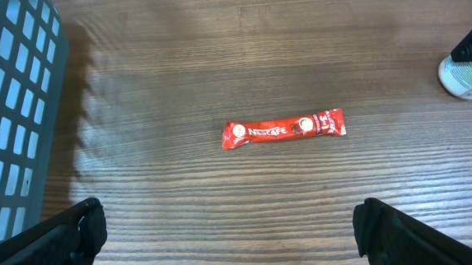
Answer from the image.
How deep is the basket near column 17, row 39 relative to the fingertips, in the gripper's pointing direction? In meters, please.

around 0.177 m

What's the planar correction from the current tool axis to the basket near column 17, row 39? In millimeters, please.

left: 196 mm / up: 30 mm

